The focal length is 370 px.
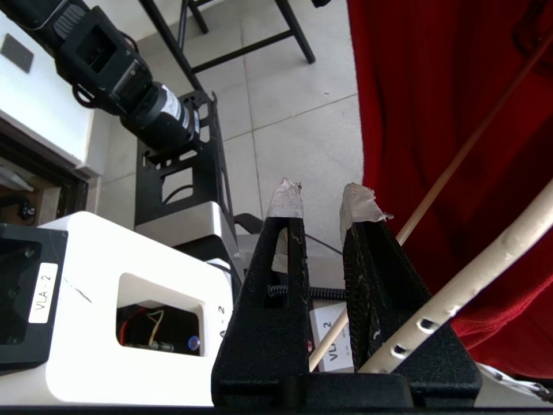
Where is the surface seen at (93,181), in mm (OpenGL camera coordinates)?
(-668, 96, -1380)

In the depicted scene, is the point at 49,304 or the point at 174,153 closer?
the point at 49,304

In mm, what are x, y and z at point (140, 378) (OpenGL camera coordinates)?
(-107, -135, -296)

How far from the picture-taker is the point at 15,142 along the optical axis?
119.1cm

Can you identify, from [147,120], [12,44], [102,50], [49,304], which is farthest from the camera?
[12,44]

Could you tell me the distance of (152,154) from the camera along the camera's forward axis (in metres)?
0.596

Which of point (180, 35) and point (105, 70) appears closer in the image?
point (105, 70)

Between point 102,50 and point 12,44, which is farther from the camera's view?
point 12,44

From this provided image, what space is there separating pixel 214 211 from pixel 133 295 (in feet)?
0.599

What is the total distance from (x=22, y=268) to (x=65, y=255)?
26mm

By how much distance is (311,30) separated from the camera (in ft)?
4.199

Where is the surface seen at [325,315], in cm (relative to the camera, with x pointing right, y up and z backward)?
(8.2, -18.1, -62.3)

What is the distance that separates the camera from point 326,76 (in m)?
1.167

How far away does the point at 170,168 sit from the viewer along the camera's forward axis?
23.37 inches

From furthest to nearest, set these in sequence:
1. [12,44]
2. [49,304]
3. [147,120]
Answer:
[12,44] > [147,120] > [49,304]

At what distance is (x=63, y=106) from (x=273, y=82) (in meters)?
0.733

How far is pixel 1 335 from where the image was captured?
0.775ft

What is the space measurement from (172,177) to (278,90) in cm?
72.6

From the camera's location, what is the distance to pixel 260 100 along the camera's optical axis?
1235 mm

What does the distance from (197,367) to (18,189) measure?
137.1 cm

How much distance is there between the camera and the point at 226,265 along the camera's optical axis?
49.5cm

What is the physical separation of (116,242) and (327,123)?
87.5cm

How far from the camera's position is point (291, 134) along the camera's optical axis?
1129 millimetres
